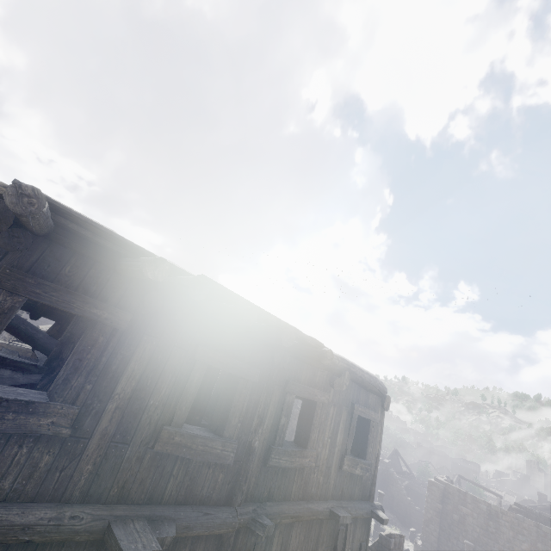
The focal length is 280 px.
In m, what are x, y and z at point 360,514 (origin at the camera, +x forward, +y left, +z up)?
(6.36, -1.96, -5.51)

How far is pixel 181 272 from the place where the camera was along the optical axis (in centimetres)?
287

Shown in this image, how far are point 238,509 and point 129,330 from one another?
10.8 ft

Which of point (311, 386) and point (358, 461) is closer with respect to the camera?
point (311, 386)

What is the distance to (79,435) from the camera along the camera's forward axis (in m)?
3.09

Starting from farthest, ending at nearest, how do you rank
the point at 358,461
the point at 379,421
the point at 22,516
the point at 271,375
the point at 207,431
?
the point at 379,421 → the point at 358,461 → the point at 271,375 → the point at 207,431 → the point at 22,516

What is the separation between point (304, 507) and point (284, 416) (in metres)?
1.78

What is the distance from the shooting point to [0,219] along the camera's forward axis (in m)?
2.78

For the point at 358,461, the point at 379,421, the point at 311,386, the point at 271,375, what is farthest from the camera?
the point at 379,421

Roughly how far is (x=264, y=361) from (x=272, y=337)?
1.47m

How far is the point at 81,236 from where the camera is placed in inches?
118

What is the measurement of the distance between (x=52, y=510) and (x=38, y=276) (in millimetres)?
2401

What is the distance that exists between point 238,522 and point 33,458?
302 cm

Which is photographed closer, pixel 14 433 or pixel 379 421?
pixel 14 433

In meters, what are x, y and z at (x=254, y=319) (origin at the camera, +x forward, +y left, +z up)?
(3.28, 0.25, -0.53)

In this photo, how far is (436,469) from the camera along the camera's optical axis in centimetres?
6706

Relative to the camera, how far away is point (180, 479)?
12.5 ft

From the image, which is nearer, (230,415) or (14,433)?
(14,433)

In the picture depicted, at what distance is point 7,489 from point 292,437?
33.2m

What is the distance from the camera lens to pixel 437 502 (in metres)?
24.6

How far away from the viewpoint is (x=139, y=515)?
3.31m

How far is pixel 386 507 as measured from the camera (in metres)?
35.1

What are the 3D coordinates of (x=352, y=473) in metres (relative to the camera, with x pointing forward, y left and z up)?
(6.50, -1.82, -4.68)
